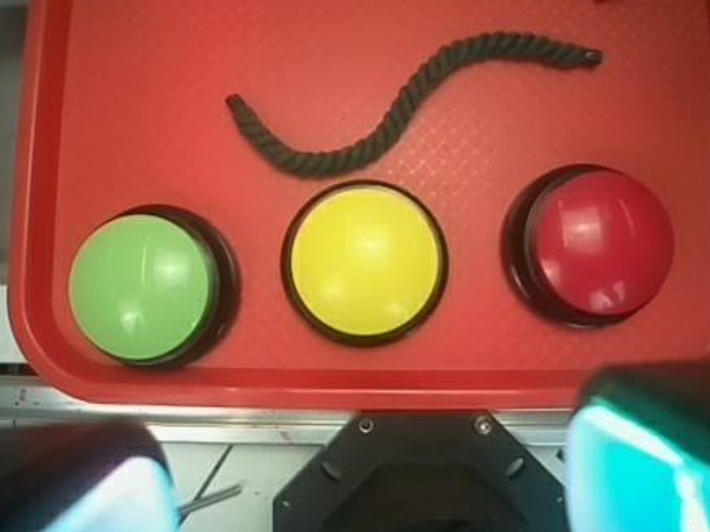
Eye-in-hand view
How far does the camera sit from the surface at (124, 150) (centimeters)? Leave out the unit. 31.8
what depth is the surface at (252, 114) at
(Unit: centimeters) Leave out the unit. 31.3
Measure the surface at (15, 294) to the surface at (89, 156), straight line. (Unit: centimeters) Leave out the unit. 8.9
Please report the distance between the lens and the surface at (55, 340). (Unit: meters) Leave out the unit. 0.307
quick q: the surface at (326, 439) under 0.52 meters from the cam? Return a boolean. true
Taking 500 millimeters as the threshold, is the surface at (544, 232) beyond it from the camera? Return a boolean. false
